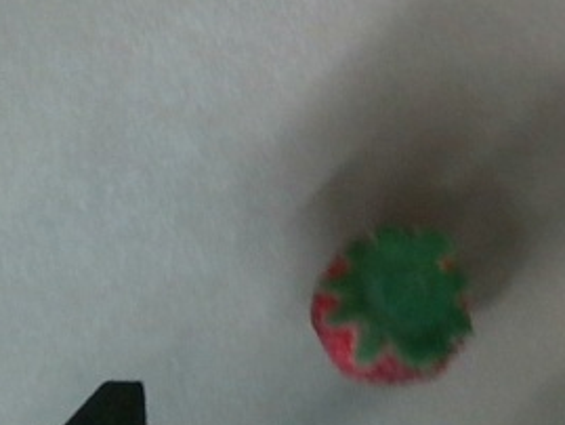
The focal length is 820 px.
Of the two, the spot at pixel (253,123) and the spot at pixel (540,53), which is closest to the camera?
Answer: the spot at pixel (540,53)
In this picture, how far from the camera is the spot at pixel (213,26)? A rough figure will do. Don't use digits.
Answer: seventeen centimetres
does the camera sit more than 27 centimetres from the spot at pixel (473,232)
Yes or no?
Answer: no
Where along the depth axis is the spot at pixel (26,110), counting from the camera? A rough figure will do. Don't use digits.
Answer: nineteen centimetres
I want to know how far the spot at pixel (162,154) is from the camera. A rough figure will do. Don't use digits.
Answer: eighteen centimetres
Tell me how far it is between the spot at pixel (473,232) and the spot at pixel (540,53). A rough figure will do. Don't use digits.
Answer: four centimetres
